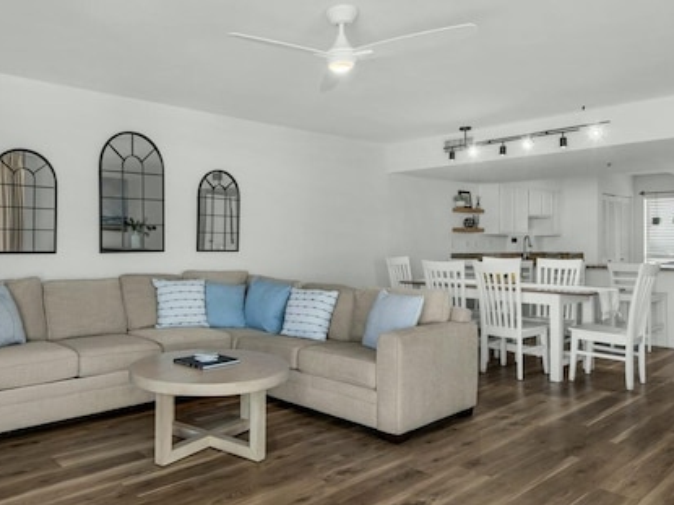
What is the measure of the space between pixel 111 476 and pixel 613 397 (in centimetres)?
383

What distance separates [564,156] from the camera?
6039mm

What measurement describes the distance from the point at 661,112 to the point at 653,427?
2654 millimetres

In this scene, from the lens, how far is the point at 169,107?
16.9 ft

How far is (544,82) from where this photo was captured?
4.60 metres

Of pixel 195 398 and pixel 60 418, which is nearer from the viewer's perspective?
pixel 60 418

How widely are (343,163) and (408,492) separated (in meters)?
4.55

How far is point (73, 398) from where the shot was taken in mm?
3617

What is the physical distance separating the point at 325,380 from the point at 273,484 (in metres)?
1.05

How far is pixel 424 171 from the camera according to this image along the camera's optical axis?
23.8ft

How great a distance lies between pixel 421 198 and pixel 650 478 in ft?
16.9

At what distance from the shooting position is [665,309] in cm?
695

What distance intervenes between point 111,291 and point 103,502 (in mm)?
2150

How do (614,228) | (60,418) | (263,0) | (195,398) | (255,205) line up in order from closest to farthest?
(263,0) → (60,418) → (195,398) → (255,205) → (614,228)

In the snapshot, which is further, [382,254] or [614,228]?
[614,228]

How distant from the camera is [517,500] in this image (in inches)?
113

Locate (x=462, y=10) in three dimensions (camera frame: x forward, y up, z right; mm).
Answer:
(3129, 1314, 671)

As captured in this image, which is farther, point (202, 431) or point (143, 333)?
point (143, 333)

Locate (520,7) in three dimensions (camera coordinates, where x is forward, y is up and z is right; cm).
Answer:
(313, 132, 98)

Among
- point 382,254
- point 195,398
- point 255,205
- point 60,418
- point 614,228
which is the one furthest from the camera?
point 614,228

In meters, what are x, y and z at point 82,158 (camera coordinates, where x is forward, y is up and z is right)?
(4.58, 0.79, -2.15)

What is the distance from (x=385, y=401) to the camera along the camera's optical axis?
3564 mm

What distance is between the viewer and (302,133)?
6.39m
